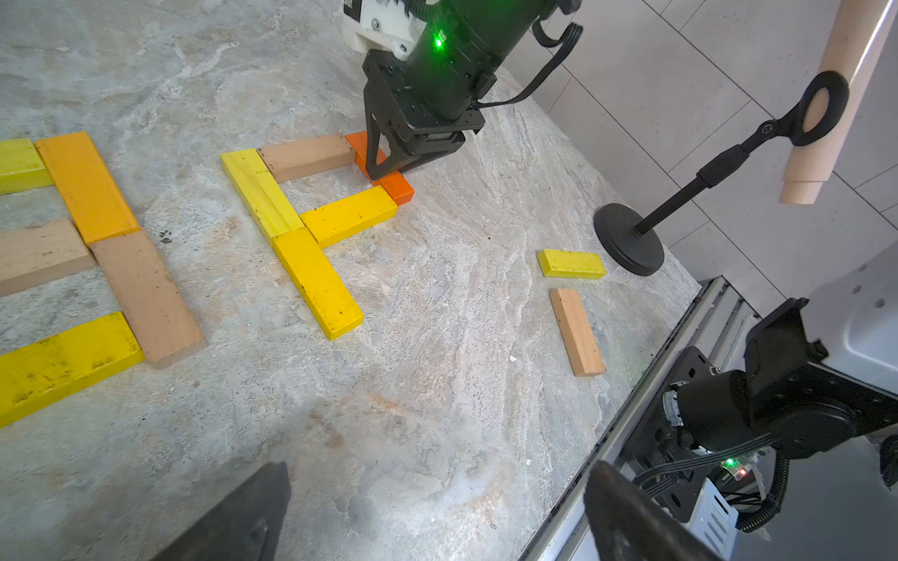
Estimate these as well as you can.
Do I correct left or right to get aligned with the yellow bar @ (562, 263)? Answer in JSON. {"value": "right"}
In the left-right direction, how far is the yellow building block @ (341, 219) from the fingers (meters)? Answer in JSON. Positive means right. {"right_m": -0.084}
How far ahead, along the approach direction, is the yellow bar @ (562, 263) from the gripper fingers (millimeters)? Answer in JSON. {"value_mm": 279}
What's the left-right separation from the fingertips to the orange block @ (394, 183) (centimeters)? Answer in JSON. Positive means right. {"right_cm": -4.3}
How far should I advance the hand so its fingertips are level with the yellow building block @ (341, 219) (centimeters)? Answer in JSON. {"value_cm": 21.6}
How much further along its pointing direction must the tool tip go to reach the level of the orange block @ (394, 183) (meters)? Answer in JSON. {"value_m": 0.273}
